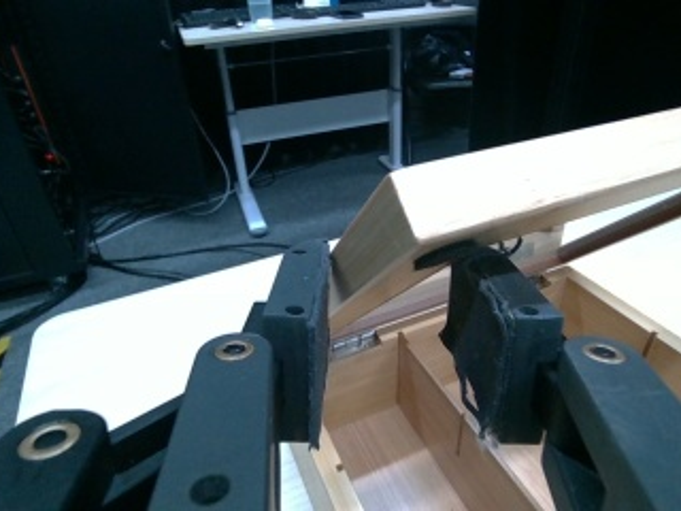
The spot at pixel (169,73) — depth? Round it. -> 1.6m
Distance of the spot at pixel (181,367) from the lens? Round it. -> 0.4m
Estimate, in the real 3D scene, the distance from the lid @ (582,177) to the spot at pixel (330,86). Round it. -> 2.1m
